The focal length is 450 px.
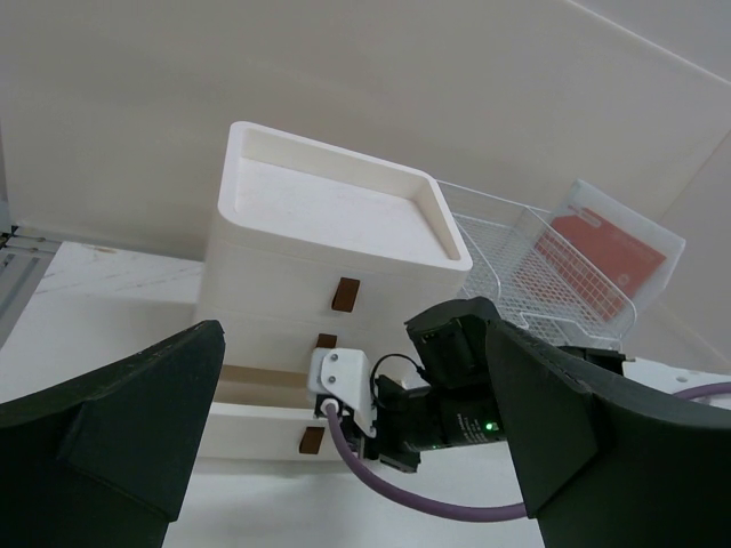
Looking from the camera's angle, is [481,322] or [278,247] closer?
[481,322]

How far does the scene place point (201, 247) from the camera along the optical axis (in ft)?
2.477

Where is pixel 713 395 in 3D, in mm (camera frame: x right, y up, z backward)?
(232, -77, -297)

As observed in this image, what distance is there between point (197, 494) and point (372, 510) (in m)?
0.187

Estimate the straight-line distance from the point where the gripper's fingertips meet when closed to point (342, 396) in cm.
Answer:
21.9

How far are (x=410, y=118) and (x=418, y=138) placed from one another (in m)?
0.038

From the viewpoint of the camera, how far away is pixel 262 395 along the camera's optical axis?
1.707 feet

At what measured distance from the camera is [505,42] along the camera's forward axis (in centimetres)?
65.9

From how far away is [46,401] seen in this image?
0.082m

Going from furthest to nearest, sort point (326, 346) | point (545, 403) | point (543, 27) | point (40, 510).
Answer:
point (543, 27) > point (326, 346) > point (545, 403) > point (40, 510)

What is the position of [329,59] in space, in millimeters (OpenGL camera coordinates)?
(-55, 310, -624)

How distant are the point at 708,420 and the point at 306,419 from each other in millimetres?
435

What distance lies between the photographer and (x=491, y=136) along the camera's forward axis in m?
0.746

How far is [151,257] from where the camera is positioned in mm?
707

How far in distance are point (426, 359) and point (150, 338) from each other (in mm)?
395

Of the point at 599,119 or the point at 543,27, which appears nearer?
the point at 543,27

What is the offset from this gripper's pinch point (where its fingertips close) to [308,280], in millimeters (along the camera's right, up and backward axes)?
(-52, 16, -283)

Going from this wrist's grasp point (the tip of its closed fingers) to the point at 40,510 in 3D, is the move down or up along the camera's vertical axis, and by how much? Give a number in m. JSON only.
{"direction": "down", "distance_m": 0.020}

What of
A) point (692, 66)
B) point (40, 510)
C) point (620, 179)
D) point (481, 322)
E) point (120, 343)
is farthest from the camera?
point (620, 179)

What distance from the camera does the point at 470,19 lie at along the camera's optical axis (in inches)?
24.82

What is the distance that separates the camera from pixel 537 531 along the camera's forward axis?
0.350 ft

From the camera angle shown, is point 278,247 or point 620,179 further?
point 620,179

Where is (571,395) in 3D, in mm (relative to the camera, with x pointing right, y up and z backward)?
(40, -22, -87)

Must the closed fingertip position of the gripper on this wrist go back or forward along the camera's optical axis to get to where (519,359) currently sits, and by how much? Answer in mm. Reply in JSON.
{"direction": "back", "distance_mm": 32}

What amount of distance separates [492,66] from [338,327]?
480 mm

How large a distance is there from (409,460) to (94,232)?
0.605 m

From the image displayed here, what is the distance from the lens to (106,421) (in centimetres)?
8.6
